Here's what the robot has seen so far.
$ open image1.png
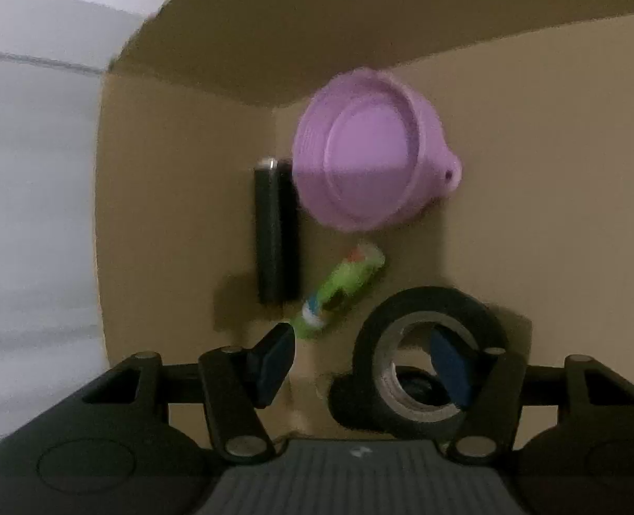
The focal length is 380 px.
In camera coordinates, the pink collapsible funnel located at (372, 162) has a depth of 18.8 cm.
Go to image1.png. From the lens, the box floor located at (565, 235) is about 14.1 cm away.
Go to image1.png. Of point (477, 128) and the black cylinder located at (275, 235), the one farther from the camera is the black cylinder located at (275, 235).
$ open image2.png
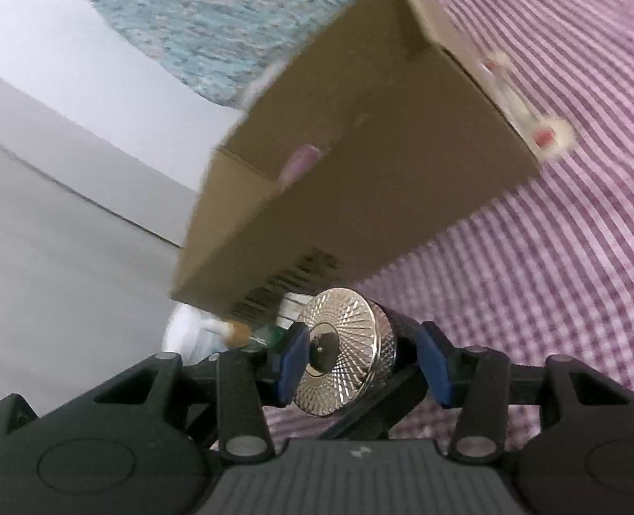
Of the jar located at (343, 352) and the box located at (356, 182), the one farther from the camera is the box.
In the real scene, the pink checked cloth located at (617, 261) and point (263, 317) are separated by 31.2 cm, point to point.
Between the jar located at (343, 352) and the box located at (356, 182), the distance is 12.5 cm.
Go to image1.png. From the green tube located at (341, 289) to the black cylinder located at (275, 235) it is 4.9 cm.
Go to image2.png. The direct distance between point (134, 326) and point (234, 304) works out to 105.5 cm.
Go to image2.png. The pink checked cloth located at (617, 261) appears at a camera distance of 14.8 cm.
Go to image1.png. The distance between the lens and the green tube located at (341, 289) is 18.6 cm.
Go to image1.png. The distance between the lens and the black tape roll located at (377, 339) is 16.2 cm.
